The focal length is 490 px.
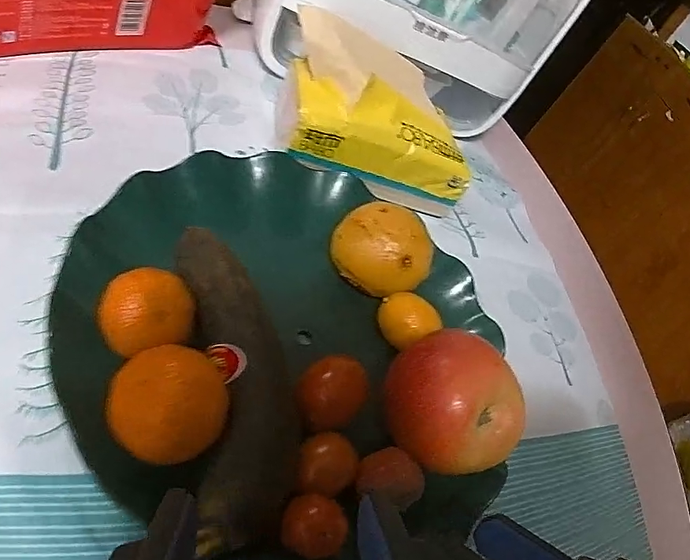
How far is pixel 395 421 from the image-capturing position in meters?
0.206

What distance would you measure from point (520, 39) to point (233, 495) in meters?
0.443

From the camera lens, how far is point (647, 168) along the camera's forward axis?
60.56 inches

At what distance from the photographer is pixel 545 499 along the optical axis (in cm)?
26.3

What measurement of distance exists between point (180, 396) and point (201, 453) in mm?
24

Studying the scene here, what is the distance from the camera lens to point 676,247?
4.711ft

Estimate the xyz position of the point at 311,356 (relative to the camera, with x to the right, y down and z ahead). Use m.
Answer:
(-0.016, 0.038, 0.235)

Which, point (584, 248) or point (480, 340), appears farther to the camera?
point (584, 248)

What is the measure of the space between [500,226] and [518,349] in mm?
134

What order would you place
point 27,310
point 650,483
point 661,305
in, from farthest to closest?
point 661,305, point 650,483, point 27,310

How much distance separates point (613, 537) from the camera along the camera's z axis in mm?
275

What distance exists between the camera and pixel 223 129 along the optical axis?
0.332 m

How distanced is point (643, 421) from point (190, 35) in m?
0.527

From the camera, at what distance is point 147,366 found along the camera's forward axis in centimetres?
15.9

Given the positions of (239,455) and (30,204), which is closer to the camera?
(239,455)

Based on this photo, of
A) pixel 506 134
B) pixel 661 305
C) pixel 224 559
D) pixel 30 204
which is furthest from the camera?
pixel 661 305

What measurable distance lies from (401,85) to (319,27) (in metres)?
0.074

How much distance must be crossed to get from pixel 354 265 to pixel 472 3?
0.949 feet

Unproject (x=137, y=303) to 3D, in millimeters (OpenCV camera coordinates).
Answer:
(-80, 7, 175)

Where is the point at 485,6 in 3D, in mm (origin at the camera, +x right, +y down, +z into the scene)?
(133, -251, 375)

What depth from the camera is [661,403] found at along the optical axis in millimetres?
1431

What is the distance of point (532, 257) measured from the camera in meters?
0.417

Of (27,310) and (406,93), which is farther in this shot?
(406,93)
